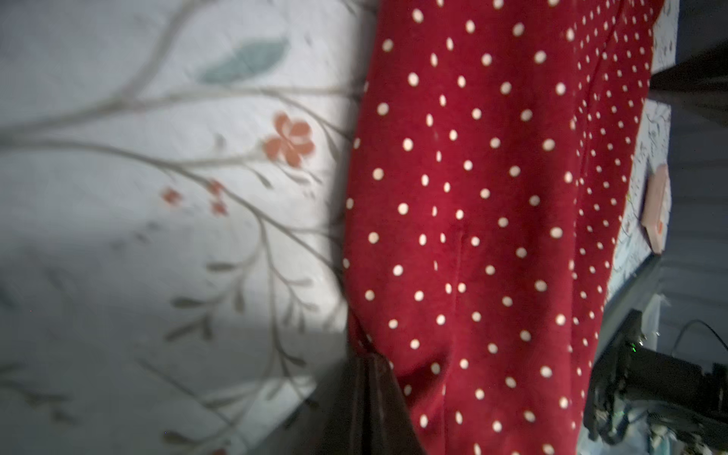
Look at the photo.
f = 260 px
Input: Depth estimate for the cloth near x=506, y=89, please.
Output: Approximately 11 cm
Input: Which side would I find the cloth near x=506, y=89 on relative to my fingers, left or right?
Output: Right
